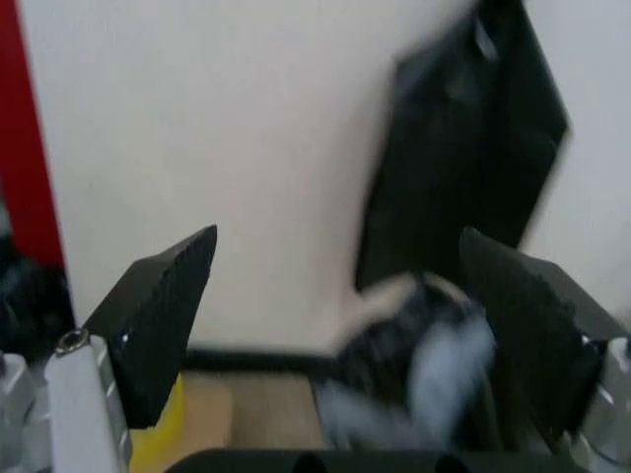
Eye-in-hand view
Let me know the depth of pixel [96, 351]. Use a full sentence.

The camera sees pixel [96, 351] at a depth of 70 mm.

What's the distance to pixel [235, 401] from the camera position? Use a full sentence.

In camera coordinates, pixel [235, 401] has a depth of 612 mm.

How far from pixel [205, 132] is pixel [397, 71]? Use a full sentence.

The segment joining pixel [397, 71] and pixel [205, 132] has a length of 281 mm.

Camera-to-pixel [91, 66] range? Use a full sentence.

Seen from the camera, pixel [91, 66] lies at a depth of 415 mm.

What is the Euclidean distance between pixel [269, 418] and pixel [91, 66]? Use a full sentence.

Between pixel [269, 418] and pixel [91, 66], the distance is 511 mm.

